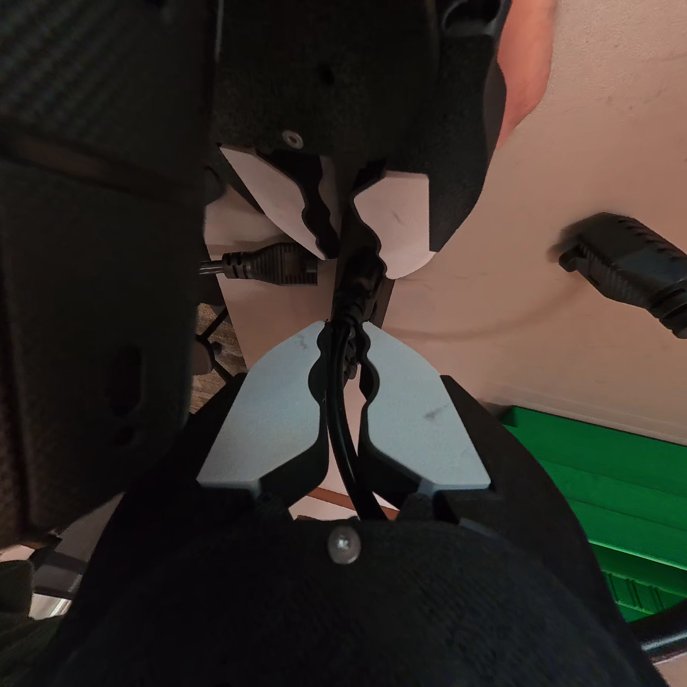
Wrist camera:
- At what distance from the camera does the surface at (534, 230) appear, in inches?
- Roughly 6.4 in.
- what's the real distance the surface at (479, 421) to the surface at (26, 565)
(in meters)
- roughly 0.314 m
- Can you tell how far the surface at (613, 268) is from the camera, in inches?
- Roughly 5.3 in.
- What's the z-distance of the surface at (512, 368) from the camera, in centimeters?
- Maybe 23.2 cm.
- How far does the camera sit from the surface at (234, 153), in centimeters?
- Somewhere near 10.2 cm.
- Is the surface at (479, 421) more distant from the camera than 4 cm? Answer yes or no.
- Yes.
